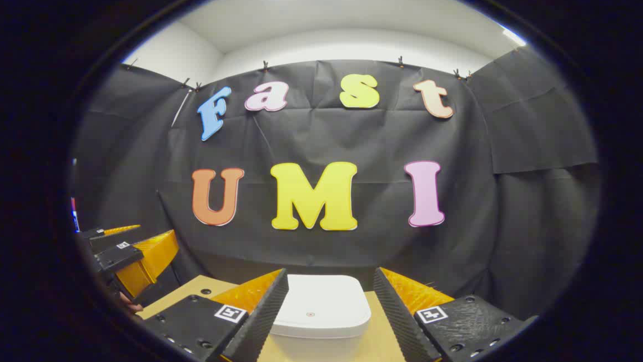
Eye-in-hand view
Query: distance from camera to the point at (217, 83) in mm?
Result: 865 millimetres
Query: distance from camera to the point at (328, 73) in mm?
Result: 790 millimetres
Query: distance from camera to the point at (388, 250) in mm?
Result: 625 millimetres
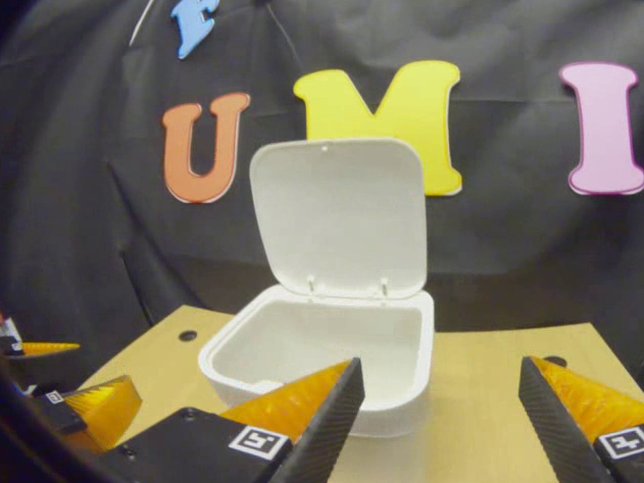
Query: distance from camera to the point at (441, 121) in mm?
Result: 546 millimetres
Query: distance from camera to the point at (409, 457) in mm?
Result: 231 millimetres
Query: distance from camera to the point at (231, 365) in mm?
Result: 296 millimetres
